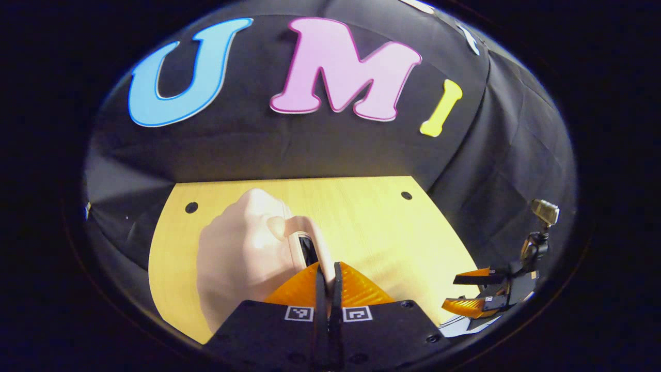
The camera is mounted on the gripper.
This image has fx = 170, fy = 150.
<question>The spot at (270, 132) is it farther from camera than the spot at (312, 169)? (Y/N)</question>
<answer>N</answer>
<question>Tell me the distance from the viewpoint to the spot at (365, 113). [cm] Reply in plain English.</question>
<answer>About 35.9 cm from the camera.</answer>
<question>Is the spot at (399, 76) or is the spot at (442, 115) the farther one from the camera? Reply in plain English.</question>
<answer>The spot at (442, 115) is deeper.</answer>
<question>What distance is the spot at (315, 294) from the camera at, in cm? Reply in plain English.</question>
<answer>8.0 cm or so.</answer>
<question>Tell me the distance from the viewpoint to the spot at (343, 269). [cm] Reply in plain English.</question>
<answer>It's about 11.4 cm away.</answer>
